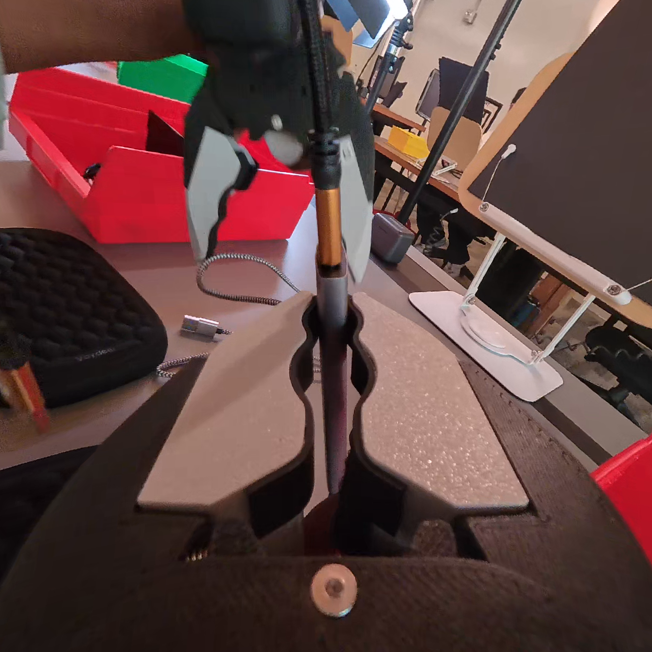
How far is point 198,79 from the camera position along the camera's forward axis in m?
0.80

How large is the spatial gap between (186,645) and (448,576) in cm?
3.3

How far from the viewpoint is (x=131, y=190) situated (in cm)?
36.5

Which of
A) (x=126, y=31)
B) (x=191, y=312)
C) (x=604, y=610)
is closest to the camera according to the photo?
(x=604, y=610)

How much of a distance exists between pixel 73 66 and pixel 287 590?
3.752 feet

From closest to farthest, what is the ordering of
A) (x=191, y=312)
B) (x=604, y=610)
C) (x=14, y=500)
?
(x=604, y=610) < (x=14, y=500) < (x=191, y=312)

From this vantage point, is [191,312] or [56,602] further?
[191,312]

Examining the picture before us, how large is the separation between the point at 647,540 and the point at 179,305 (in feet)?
1.46

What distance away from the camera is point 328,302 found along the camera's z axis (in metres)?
0.11

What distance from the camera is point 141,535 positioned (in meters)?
0.06

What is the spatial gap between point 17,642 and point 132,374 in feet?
0.80

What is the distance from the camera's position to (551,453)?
73mm

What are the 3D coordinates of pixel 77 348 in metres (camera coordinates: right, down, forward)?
(-0.162, 0.014, 0.259)

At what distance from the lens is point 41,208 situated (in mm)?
397

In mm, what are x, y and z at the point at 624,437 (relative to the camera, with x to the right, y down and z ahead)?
(396, 148, 515)

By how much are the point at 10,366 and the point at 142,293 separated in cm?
17.0

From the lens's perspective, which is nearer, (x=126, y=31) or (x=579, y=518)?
(x=579, y=518)

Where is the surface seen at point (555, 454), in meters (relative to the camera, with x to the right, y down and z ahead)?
(0.043, 0.024, 0.072)

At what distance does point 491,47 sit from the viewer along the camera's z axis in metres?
1.43

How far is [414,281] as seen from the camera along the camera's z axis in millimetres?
664

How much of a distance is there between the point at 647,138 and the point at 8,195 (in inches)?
26.88

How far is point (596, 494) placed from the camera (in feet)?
0.21
